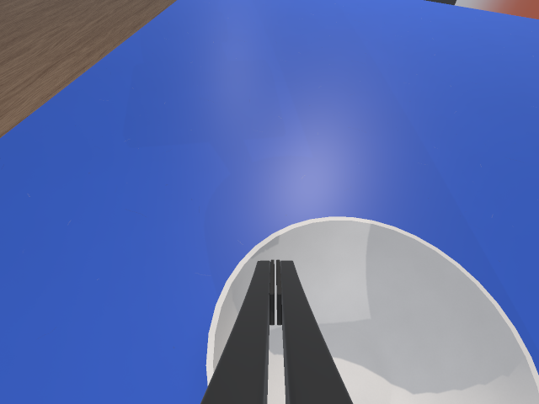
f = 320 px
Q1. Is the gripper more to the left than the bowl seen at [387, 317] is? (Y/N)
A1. Y

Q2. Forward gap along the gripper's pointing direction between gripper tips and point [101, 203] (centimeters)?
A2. roughly 11.3 cm

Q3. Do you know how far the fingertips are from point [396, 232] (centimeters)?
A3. roughly 8.9 cm

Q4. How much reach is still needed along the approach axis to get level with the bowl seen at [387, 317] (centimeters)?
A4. roughly 5.3 cm

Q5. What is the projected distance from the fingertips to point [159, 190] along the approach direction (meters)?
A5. roughly 0.131 m

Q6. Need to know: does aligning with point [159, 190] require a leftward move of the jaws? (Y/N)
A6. Y

